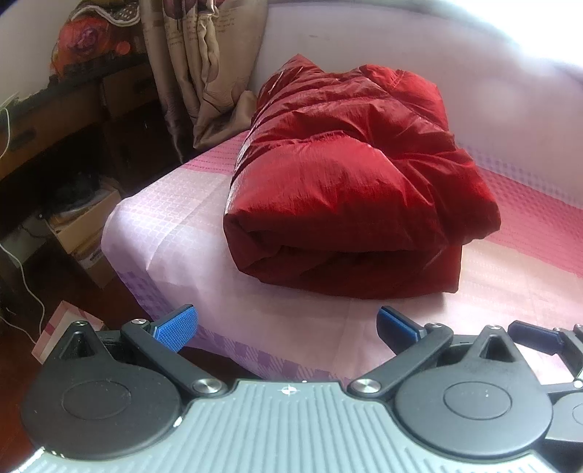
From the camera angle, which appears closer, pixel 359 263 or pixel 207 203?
pixel 359 263

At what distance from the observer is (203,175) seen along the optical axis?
427 mm

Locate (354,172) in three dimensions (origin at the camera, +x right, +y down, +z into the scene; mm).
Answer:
(45, -56, 189)

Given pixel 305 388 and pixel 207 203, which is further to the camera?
pixel 207 203

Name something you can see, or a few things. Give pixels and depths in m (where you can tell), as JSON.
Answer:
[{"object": "bed", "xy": [175, 233], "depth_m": 0.332}, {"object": "red puffy jacket", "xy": [349, 174], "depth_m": 0.189}, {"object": "patterned curtain", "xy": [196, 61], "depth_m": 0.549}, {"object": "dark wooden desk", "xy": [54, 116]}]

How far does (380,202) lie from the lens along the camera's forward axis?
7.09 inches

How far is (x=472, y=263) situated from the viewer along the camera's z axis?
1.010ft

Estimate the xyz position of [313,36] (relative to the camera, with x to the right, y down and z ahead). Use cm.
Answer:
(5.6, -57.2, 56.2)

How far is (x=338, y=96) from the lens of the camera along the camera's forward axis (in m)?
0.263

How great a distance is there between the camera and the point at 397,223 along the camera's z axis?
183mm

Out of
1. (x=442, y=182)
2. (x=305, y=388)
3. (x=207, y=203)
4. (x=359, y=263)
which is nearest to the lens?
(x=305, y=388)

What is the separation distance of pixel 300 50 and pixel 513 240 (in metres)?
0.687

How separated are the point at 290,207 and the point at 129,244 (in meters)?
0.262

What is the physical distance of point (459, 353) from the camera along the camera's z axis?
0.082 meters

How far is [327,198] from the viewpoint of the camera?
0.188 meters

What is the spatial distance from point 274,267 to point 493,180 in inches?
21.72

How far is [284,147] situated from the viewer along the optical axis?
8.89 inches

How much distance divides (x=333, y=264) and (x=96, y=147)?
90.0 centimetres
